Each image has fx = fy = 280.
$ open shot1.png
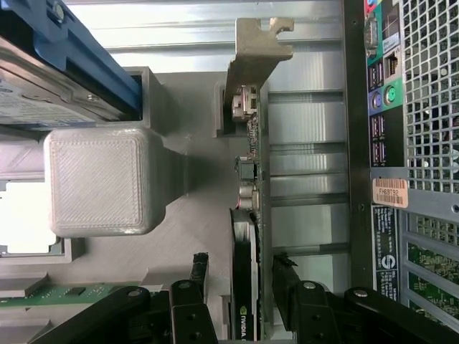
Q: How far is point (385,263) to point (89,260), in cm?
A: 21.9 cm.
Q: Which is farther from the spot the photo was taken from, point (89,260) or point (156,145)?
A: Point (89,260).
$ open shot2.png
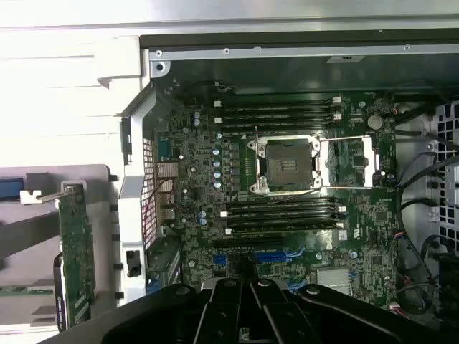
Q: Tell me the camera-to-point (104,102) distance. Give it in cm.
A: 37.1 cm.
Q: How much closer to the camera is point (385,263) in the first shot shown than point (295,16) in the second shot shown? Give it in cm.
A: 16.2 cm.
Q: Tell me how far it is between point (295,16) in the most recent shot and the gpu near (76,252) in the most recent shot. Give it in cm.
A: 39.5 cm.
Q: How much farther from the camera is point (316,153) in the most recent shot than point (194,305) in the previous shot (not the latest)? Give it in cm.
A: 27.0 cm.
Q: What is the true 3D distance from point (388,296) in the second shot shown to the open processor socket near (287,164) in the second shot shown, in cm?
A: 22.3 cm.
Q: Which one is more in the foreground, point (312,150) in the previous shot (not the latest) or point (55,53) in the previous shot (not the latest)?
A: Point (55,53) in the previous shot (not the latest).
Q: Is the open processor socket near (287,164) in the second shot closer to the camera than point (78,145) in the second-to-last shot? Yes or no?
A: No.
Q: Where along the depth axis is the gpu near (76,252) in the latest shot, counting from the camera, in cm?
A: 31.2 cm.
